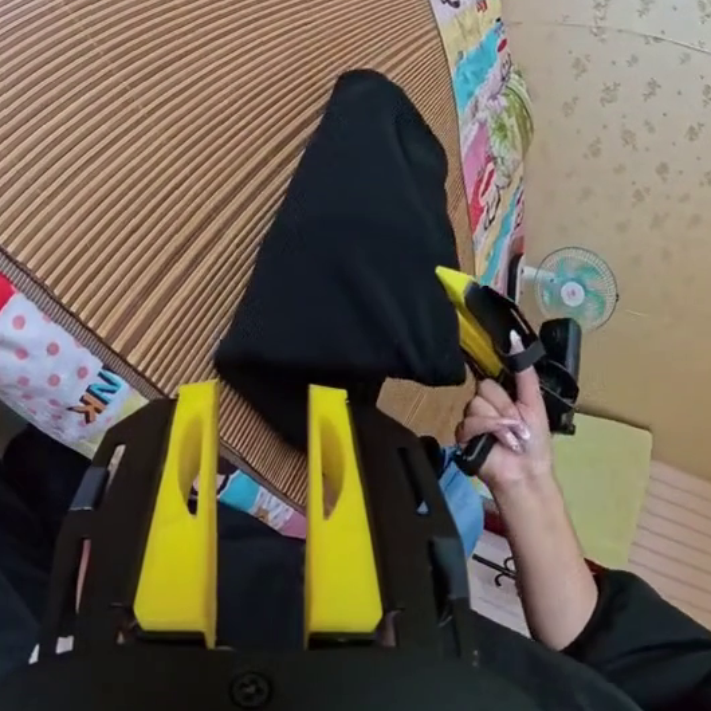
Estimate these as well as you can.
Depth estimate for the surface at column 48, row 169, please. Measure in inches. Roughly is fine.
6
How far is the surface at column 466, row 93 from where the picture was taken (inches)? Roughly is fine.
31
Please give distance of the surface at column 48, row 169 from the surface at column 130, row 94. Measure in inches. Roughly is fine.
3
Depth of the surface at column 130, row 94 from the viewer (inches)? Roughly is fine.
7
